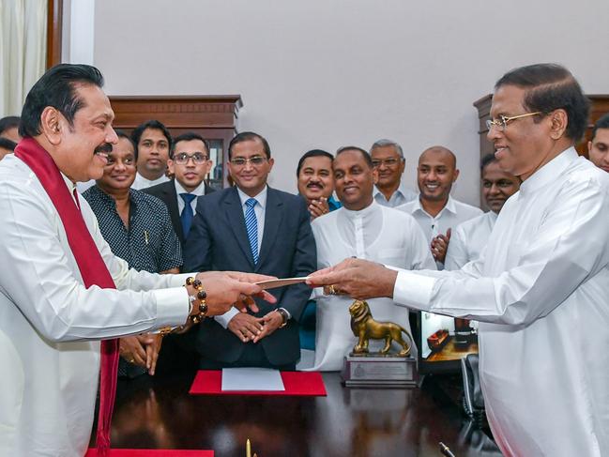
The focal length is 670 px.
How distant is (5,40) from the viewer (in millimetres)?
5190

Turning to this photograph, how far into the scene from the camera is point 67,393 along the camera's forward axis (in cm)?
166

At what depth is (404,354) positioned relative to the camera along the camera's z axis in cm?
280

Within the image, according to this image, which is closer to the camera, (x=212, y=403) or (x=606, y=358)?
(x=606, y=358)

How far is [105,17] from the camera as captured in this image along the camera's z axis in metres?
6.76

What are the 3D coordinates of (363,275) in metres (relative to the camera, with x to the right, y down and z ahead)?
(0.19, 0.15, 2.16)

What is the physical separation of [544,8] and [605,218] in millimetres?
5645

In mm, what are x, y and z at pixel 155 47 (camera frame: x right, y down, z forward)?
(-1507, -1829, 6772)

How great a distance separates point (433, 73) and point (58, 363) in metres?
5.78

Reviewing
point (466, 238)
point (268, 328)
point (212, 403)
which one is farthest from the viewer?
point (466, 238)

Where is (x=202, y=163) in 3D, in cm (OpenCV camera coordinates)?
(-65, -41, 425)

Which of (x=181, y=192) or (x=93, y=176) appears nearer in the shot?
(x=93, y=176)

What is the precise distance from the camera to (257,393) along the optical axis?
8.19 feet

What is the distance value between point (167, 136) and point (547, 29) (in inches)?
165

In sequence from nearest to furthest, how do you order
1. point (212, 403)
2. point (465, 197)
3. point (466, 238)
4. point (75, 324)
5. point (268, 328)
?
point (75, 324) → point (212, 403) → point (268, 328) → point (466, 238) → point (465, 197)

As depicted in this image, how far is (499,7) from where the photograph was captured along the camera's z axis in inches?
265

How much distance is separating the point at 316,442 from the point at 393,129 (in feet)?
16.8

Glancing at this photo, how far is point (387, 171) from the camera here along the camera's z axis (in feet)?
16.9

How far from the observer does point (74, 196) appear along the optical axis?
1.95m

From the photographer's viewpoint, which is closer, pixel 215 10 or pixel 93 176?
pixel 93 176

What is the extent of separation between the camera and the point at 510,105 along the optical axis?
2.01 metres

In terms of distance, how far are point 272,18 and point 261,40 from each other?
26cm

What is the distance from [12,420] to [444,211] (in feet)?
11.7
